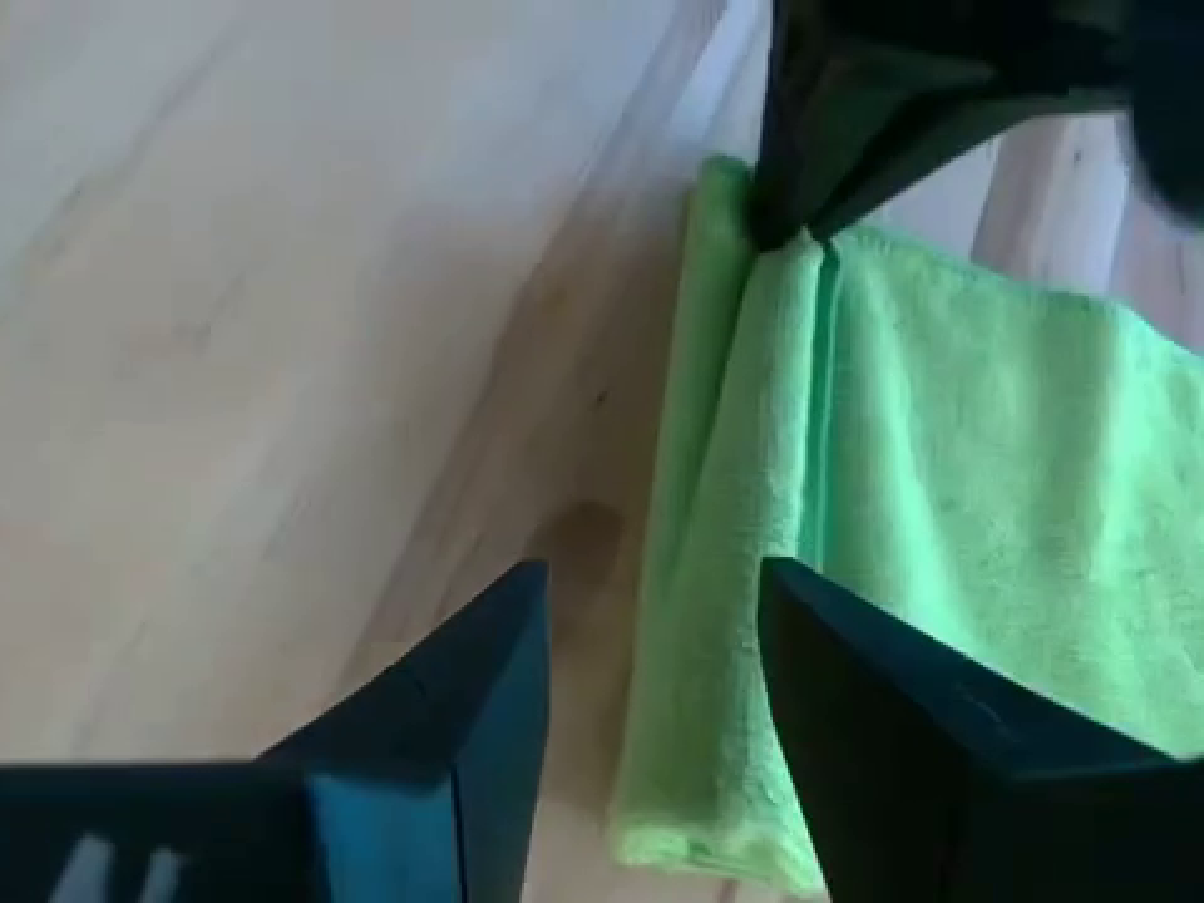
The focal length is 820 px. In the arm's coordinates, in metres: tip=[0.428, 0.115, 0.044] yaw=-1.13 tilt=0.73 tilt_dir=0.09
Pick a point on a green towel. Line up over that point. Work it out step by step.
Green towel: at (1077, 492)
Where the gripper would land: (563, 631)
Error right in the image ≈ 0.128 m
Error up in the image ≈ 0.036 m
Image right, in the arm's axes = (cos(yaw), sin(yaw)) = (cos(-1.13), sin(-1.13)) = (0.427, -0.904)
Image up, in the arm's axes = (-sin(yaw), cos(yaw)) = (0.904, 0.427)
Move = error right × image right + error up × image up = 0.128 × (0.427, -0.904) + 0.036 × (0.904, 0.427) = (0.087, -0.100) m
Goal = tip + move = (0.428, 0.115) + (0.087, -0.100) = (0.515, 0.015) m
Length of the move = √(0.087² + (-0.100)²) = 0.133 m
Lined up already (within 0.02 m)? 0.133 ≥ 0.02, so no
